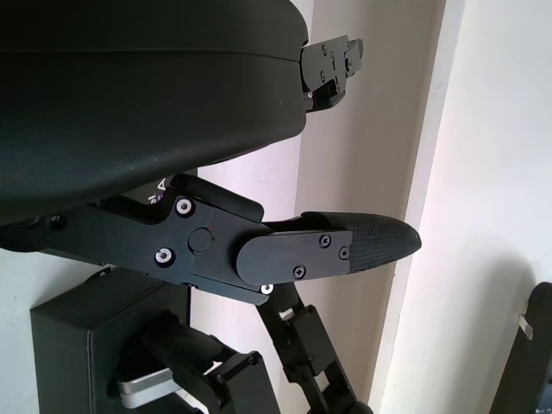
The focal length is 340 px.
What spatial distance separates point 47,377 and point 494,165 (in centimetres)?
43.4

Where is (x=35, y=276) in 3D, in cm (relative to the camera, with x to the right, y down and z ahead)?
(-10.8, 3.4, 15.0)

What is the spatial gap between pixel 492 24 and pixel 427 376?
17.02 inches

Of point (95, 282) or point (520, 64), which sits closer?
point (95, 282)

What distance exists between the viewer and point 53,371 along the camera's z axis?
152 mm

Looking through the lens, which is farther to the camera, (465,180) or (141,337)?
(465,180)

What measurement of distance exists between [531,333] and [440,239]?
0.158 metres

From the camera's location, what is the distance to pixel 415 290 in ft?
1.364

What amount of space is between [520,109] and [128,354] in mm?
428

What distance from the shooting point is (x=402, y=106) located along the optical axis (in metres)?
0.378

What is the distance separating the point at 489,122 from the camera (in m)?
0.366

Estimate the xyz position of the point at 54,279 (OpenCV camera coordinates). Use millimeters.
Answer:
(-105, 37, 159)

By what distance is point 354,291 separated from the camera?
440 millimetres

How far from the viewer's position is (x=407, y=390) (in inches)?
18.11

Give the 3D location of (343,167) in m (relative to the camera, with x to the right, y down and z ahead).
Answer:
(0.085, -0.042, 0.422)

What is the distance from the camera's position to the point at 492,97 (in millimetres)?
360

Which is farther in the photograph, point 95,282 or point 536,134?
point 536,134

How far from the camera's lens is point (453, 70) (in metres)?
0.352

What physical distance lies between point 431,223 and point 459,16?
21.6cm

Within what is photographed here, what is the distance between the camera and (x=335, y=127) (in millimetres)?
413
